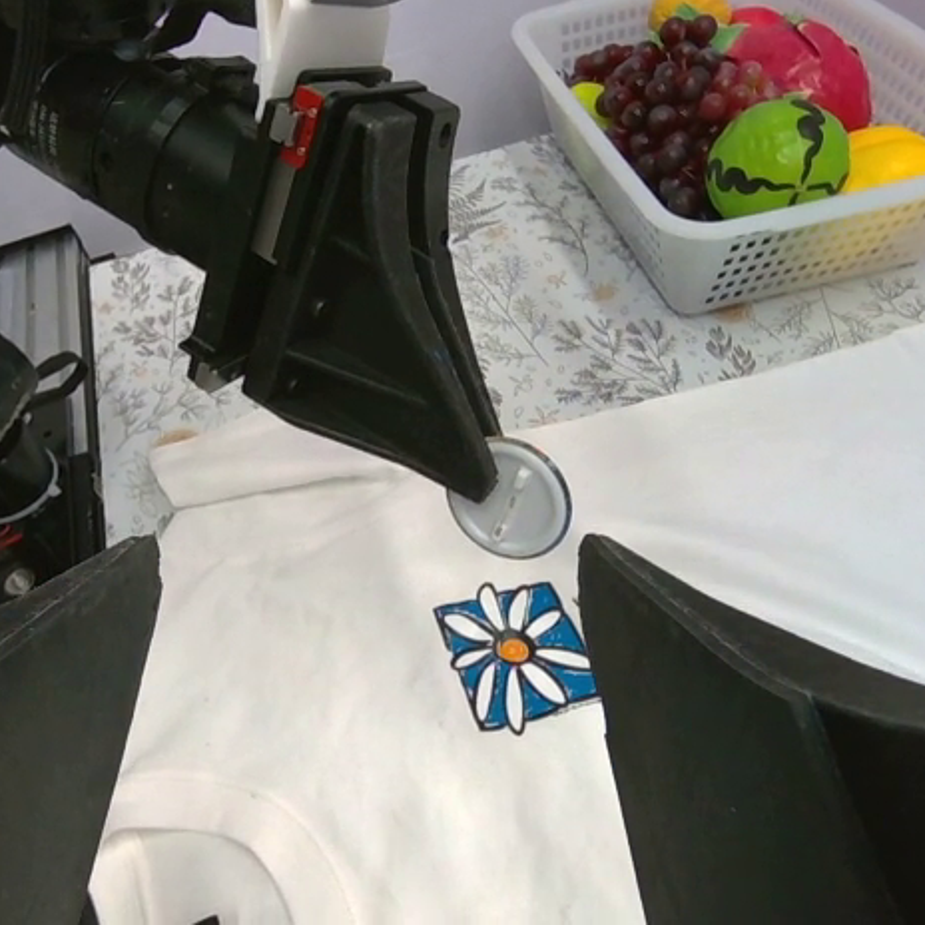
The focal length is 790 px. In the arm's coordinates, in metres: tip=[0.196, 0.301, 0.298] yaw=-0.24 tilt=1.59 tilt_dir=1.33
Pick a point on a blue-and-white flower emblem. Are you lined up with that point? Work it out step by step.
Blue-and-white flower emblem: pixel (517, 654)
Going straight down, the gripper lands at: (456, 891)
Error right in the image ≈ 0.040 m
Error up in the image ≈ 0.114 m
Image right, in the arm's axes = (cos(yaw), sin(yaw)) = (cos(-0.24), sin(-0.24)) = (0.971, -0.238)
Image up, in the arm's axes = (-sin(yaw), cos(yaw)) = (0.238, 0.971)
Move = error right × image right + error up × image up = 0.040 × (0.971, -0.238) + 0.114 × (0.238, 0.971) = (0.066, 0.101) m
Target = tip + move = (0.196, 0.301) + (0.066, 0.101) = (0.262, 0.402) m
Distance to move = √(0.066² + 0.101²) = 0.121 m
Lined up (within 0.02 m)? 0.121 ≥ 0.02, so no
